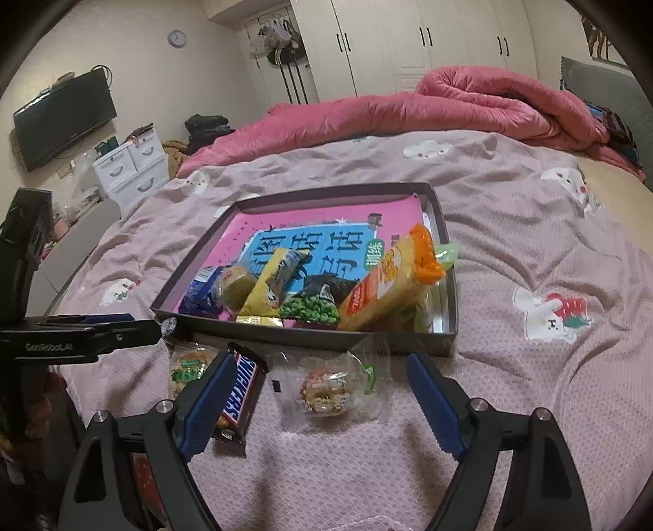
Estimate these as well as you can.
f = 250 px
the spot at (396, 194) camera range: 31 cm
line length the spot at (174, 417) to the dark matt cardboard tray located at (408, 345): 14 cm
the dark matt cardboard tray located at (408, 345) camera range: 16 cm
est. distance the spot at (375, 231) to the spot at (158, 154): 172 cm
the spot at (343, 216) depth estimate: 32 cm
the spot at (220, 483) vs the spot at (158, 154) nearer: the spot at (220, 483)
